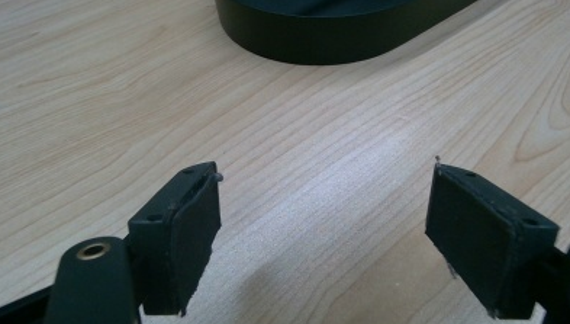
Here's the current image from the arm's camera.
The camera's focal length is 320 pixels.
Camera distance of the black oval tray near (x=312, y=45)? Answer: The black oval tray near (x=312, y=45) lies at roughly 7.2 in from the camera.
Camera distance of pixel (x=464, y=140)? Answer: Pixel (x=464, y=140) lies at roughly 5.9 in from the camera.
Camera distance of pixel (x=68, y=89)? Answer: Pixel (x=68, y=89) lies at roughly 7.6 in from the camera.
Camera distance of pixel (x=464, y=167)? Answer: Pixel (x=464, y=167) lies at roughly 5.6 in from the camera.
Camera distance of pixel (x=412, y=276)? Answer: Pixel (x=412, y=276) lies at roughly 4.5 in from the camera.
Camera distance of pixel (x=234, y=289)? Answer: Pixel (x=234, y=289) lies at roughly 4.6 in from the camera.
